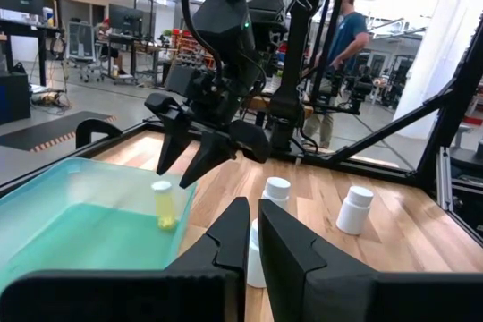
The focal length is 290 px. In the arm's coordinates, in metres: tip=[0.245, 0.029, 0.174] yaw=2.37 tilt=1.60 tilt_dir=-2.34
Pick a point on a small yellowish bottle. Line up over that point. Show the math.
Small yellowish bottle: at (160, 186)
Going straight down, the gripper lands: below the image
Error right in the image ≈ -0.086 m
Error up in the image ≈ 0.256 m
Image right, in the arm's axes = (cos(yaw), sin(yaw)) = (cos(2.37), sin(2.37)) = (-0.717, 0.697)
Image up, in the arm's axes = (-sin(yaw), cos(yaw)) = (-0.697, -0.717)
Move = error right × image right + error up × image up = -0.086 × (-0.717, 0.697) + 0.256 × (-0.697, -0.717) = (-0.117, -0.243) m
Goal = tip + move = (0.245, 0.029) + (-0.117, -0.243) = (0.128, -0.214) m
Length of the move = √((-0.117)² + (-0.243)²) = 0.270 m
Lined up before moving (within 0.02 m)? 0.270 ≥ 0.02, so no
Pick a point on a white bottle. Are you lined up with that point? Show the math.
White bottle: at (355, 209)
Going straight down, the gripper lands: below the image
Error right in the image ≈ 0.209 m
Error up in the image ≈ 0.311 m
Image right, in the arm's axes = (cos(yaw), sin(yaw)) = (cos(2.37), sin(2.37)) = (-0.717, 0.697)
Image up, in the arm's axes = (-sin(yaw), cos(yaw)) = (-0.697, -0.717)
Move = error right × image right + error up × image up = 0.209 × (-0.717, 0.697) + 0.311 × (-0.697, -0.717) = (-0.367, -0.077) m
Goal = tip + move = (0.245, 0.029) + (-0.367, -0.077) = (-0.122, -0.048) m
Length of the move = √((-0.367)² + (-0.077)²) = 0.375 m
Lined up (within 0.02 m)? 0.375 ≥ 0.02, so no
